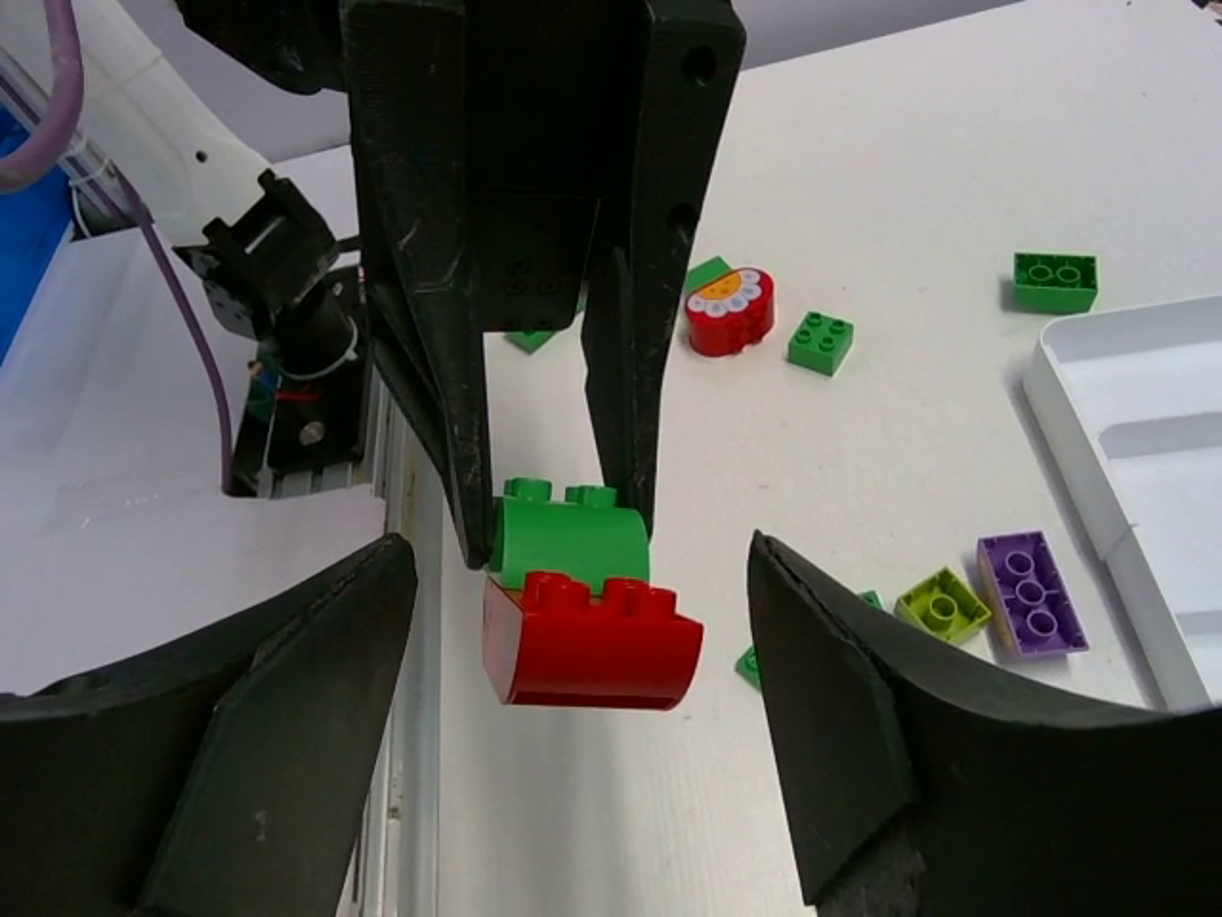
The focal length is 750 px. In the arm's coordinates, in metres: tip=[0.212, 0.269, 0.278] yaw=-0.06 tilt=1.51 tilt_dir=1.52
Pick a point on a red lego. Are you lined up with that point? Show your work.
Red lego: pixel (562, 648)
Spot straight below the gripper: (586, 570)
Offset right in the picture: about -0.001 m
Offset up in the picture: about -0.024 m
Picture right, in the arm's axes = (cos(yaw), sin(yaw)) = (cos(-0.06), sin(-0.06)) = (0.998, -0.060)
Picture up, in the arm's axes = (-sin(yaw), cos(yaw)) = (0.060, 0.998)
Move = offset right * picture right + offset up * picture up = -0.001 * (0.998, -0.060) + (-0.024) * (0.060, 0.998) = (-0.002, -0.024) m
New position = tip + move = (0.212, 0.269) + (-0.002, -0.024) = (0.210, 0.245) m
Length of the move = sqrt((-0.002)^2 + (-0.024)^2) = 0.024 m
Lined up (within 0.02 m)? 0.024 >= 0.02, so no
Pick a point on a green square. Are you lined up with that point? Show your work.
Green square: pixel (940, 602)
Spot straight below the gripper: (586, 570)
Offset right in the picture: about 0.136 m
Offset up in the picture: about 0.092 m (measured parallel to the ground, though from here the point appears below the landing spot)
Picture right, in the arm's axes = (cos(yaw), sin(yaw)) = (cos(-0.06), sin(-0.06)) = (0.998, -0.060)
Picture up, in the arm's axes = (-sin(yaw), cos(yaw)) = (0.060, 0.998)
Move = offset right * picture right + offset up * picture up = 0.136 * (0.998, -0.060) + 0.092 * (0.060, 0.998) = (0.141, 0.084) m
New position = tip + move = (0.212, 0.269) + (0.141, 0.084) = (0.353, 0.353) m
Length of the move = sqrt(0.141^2 + 0.084^2) = 0.164 m
Lined up (within 0.02 m)? 0.164 >= 0.02, so no
